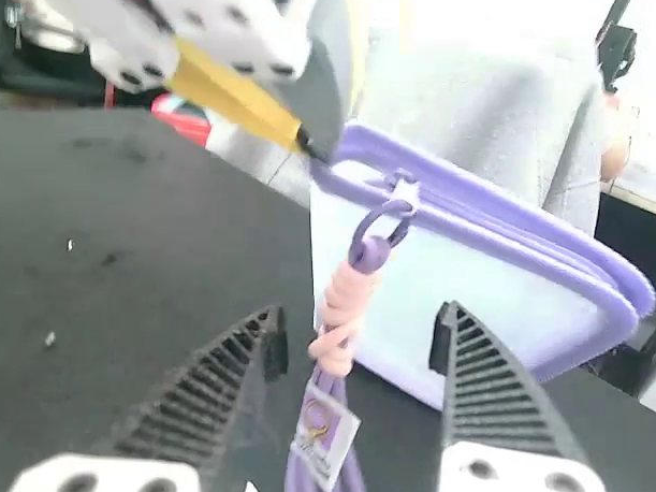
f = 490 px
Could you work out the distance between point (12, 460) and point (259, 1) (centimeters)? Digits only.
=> 22.8
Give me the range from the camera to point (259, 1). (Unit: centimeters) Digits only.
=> 10.9
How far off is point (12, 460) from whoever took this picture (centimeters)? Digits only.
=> 22.0
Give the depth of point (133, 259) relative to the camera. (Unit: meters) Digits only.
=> 0.370
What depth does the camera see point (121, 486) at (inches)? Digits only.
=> 2.8
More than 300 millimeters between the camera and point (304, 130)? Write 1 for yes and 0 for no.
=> 0
